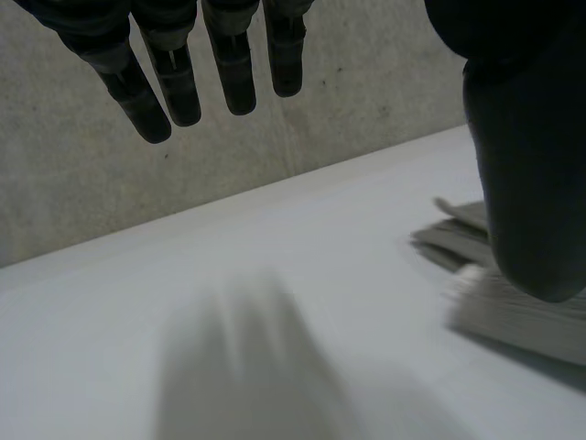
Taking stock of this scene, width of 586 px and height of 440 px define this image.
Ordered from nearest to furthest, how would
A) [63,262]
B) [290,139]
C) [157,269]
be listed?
[157,269] < [63,262] < [290,139]

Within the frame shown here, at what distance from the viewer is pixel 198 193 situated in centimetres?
64.1

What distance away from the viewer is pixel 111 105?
566mm

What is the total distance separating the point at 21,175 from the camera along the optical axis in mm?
555

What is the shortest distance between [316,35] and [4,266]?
2.133ft

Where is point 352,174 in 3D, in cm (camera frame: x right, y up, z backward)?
(9.6, 7.9, -58.8)

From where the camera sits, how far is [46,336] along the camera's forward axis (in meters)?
0.33

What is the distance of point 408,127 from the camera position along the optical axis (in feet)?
2.40

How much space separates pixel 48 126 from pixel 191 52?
25.0 centimetres

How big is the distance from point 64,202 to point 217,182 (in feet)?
0.81

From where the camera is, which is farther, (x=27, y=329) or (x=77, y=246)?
(x=77, y=246)

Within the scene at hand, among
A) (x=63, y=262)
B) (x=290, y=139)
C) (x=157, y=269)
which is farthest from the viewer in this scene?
(x=290, y=139)

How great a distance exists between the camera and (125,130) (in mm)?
582

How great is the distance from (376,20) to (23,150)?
0.64 metres

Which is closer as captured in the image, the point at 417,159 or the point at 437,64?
the point at 417,159

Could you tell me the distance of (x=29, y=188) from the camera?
22.12 inches

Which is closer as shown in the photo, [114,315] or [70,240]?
[114,315]

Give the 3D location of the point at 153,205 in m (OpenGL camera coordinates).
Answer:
(-0.244, 0.030, -0.623)

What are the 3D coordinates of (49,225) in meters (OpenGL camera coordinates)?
(-0.399, -0.003, -0.583)

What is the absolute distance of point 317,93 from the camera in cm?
65.9

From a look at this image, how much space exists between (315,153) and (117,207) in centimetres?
36.5

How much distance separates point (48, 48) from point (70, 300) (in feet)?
1.27

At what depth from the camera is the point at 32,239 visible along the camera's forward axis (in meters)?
0.58
